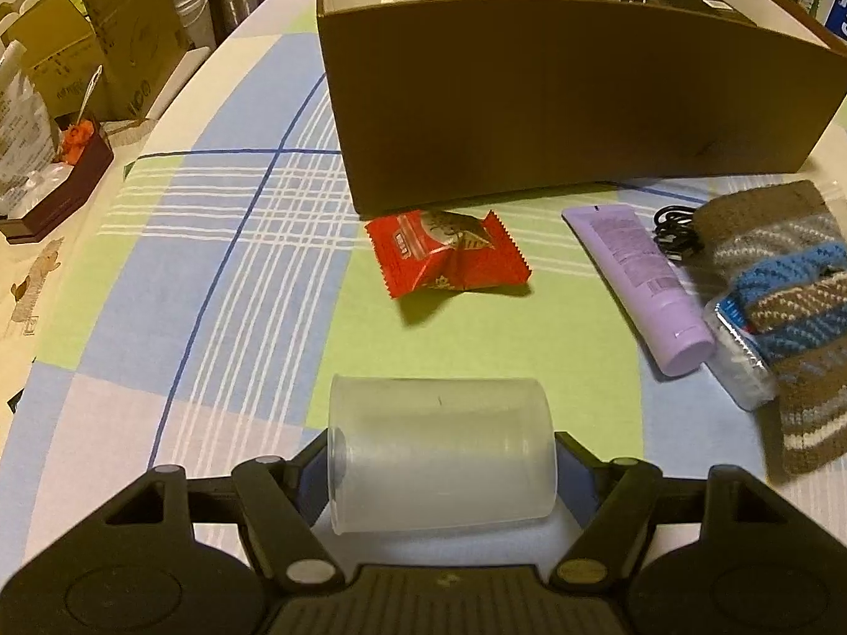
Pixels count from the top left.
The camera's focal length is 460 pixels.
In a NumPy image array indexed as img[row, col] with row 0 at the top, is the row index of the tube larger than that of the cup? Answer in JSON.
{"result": "no"}
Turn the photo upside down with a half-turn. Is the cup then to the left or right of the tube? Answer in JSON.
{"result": "right"}
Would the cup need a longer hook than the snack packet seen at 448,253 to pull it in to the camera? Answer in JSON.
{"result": "no"}
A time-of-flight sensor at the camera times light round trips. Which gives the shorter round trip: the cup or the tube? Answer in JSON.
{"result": "the cup"}
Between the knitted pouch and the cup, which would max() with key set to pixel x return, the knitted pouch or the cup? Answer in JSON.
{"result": "the knitted pouch"}
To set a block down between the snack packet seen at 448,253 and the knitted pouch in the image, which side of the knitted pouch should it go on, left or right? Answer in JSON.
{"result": "left"}
